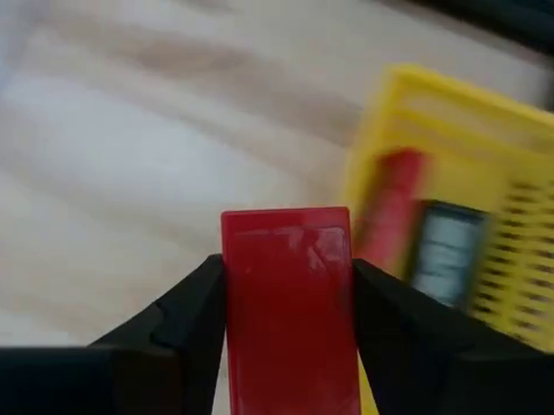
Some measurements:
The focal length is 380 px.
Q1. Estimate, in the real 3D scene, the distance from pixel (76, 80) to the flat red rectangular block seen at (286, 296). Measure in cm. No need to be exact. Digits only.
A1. 19

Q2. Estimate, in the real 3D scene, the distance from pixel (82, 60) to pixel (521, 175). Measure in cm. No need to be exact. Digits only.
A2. 26

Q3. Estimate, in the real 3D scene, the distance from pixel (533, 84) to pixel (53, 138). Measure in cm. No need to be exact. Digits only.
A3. 29

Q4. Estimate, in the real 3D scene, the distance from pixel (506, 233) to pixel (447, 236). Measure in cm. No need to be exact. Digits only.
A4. 5

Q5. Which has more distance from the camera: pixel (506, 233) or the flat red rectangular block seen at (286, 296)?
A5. pixel (506, 233)

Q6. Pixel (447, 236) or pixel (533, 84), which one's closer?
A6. pixel (447, 236)

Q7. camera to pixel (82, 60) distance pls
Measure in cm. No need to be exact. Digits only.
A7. 21

